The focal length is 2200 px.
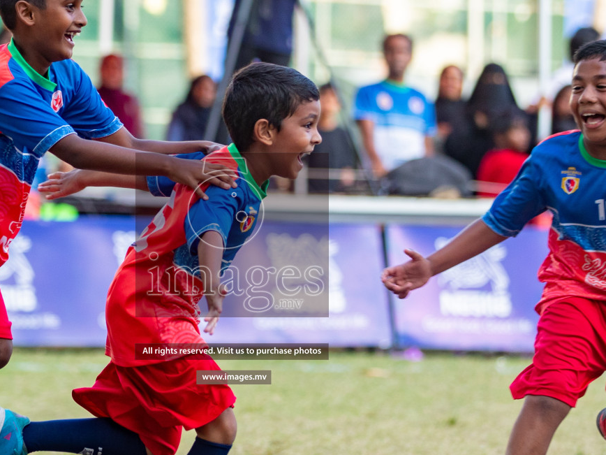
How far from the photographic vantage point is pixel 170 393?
6.90m

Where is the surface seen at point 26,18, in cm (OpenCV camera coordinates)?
(-93, -70, 739)

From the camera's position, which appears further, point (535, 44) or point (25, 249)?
point (535, 44)

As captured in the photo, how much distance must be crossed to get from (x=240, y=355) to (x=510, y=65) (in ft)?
107

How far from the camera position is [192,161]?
6775 millimetres

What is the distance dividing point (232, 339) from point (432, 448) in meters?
6.76

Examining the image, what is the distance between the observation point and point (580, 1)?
4269cm

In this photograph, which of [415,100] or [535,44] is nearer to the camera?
[415,100]

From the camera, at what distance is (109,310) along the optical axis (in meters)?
7.10

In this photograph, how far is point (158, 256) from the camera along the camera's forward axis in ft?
23.1

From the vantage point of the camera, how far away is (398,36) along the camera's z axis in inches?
823

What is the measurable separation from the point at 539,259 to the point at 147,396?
12.8 meters

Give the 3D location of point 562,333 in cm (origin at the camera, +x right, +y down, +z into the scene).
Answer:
(94, 38, 798)

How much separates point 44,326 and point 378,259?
10.2ft

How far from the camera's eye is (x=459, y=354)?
63.3 ft

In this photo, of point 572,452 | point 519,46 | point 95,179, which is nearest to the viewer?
point 95,179

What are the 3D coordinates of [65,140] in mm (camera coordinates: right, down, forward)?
(-765, -282, 7075)

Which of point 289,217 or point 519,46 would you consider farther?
point 519,46

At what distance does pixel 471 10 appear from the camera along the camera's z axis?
152 feet

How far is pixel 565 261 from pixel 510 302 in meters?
11.0

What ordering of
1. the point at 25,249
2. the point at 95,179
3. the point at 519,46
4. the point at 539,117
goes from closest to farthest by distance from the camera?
1. the point at 95,179
2. the point at 25,249
3. the point at 539,117
4. the point at 519,46

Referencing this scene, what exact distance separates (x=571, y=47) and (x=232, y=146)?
15.4 metres

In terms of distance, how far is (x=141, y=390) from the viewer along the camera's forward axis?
278 inches
